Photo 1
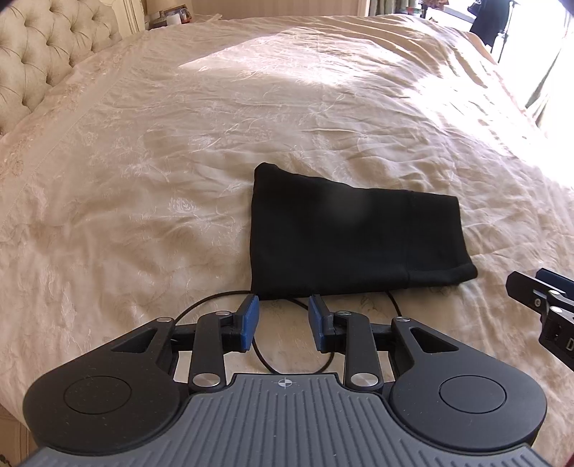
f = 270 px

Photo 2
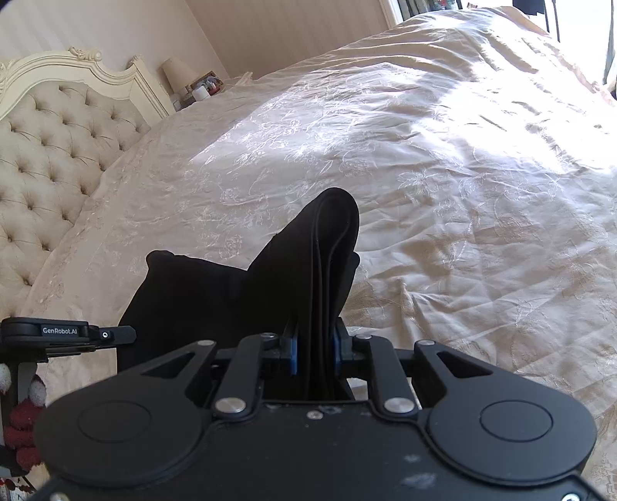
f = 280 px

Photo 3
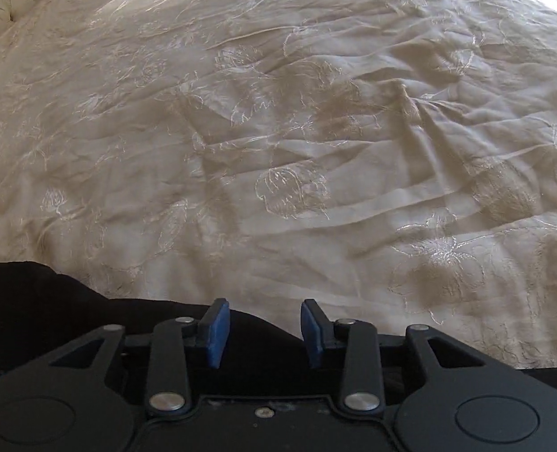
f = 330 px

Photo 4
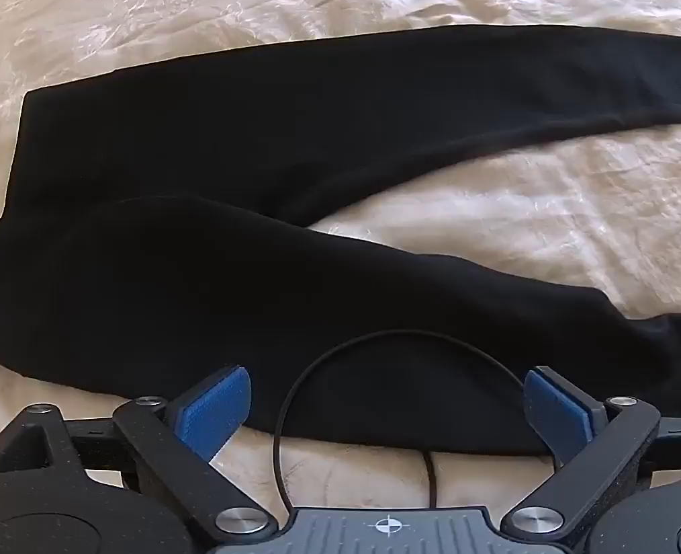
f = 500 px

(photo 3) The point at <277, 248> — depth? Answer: 23.6 cm
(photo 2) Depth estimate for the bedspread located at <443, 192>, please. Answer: 40.5 cm
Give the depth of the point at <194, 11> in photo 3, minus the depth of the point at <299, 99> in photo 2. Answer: -44.0 cm
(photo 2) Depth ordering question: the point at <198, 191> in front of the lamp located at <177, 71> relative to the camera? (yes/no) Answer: Yes
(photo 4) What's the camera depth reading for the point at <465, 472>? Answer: 29.6 cm
